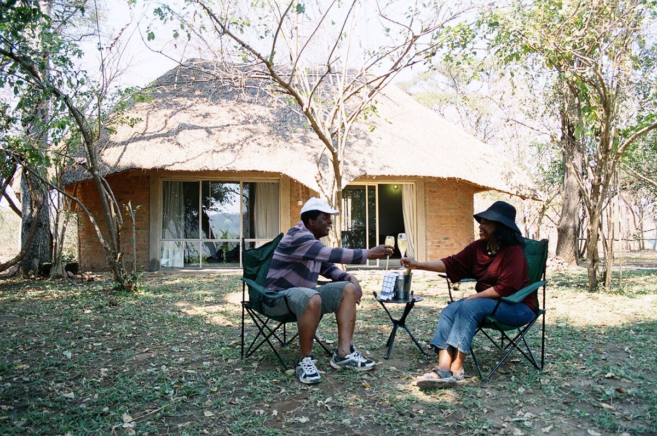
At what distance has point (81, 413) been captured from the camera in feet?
8.31

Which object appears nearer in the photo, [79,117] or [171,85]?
[79,117]

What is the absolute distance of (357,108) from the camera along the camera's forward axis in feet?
21.1

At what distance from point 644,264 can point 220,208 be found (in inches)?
390

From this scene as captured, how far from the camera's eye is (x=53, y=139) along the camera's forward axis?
7.73 meters

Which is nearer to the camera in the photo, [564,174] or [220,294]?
[220,294]

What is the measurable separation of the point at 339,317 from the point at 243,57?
4.09 meters

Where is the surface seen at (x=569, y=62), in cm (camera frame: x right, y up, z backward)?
(290, 187, -614)

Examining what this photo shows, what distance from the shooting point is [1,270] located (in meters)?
7.43

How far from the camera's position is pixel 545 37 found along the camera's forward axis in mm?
5746

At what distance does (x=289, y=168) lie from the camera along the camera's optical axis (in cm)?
895

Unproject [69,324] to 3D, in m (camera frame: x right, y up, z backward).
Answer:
(-2.35, -0.96, -4.62)

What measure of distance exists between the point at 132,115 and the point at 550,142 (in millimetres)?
11407

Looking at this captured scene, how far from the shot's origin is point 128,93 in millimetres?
7172

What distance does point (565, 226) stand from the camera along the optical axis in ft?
36.0

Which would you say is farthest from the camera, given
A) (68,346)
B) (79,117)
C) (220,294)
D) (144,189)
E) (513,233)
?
(144,189)

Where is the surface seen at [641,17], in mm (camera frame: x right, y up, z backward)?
(3576, 2290, -5824)

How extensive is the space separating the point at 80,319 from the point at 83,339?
0.89m

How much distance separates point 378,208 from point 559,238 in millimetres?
4103

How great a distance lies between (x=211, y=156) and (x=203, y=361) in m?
6.14

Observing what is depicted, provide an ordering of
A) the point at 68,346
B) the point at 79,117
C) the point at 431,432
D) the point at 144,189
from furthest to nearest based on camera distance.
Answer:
the point at 144,189 → the point at 79,117 → the point at 68,346 → the point at 431,432

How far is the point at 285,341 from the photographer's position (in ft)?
12.3

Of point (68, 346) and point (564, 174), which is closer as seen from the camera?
point (68, 346)
